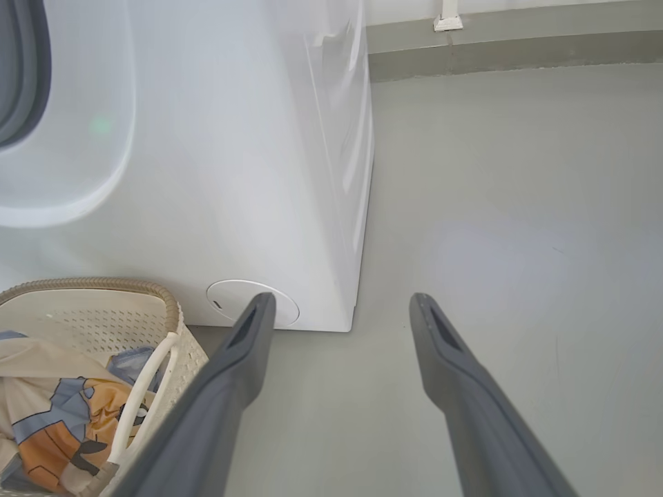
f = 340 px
### Compute the norm of the vector from the surface at (275, 449) to the wall skirting at (545, 52). Don't use digits.
Thirty-eight inches.

### The surface at (275, 449) is it farther from camera than the surface at (465, 103)? (Y/N)
N.

### Pick the farther one: the wall skirting at (545, 52) or the surface at (226, 145).
The wall skirting at (545, 52).

